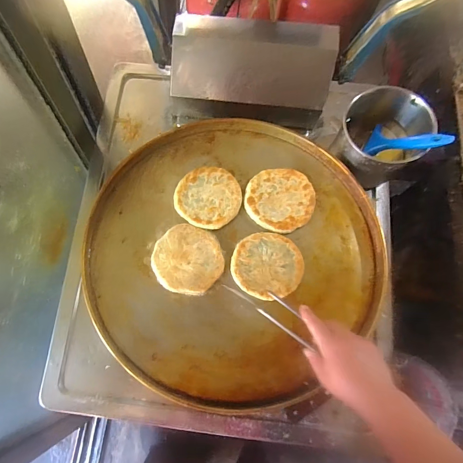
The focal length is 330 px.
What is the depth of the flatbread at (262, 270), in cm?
59.1
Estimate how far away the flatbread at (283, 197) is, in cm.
61.4
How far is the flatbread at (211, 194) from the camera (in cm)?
62.1
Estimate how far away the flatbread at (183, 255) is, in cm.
59.8
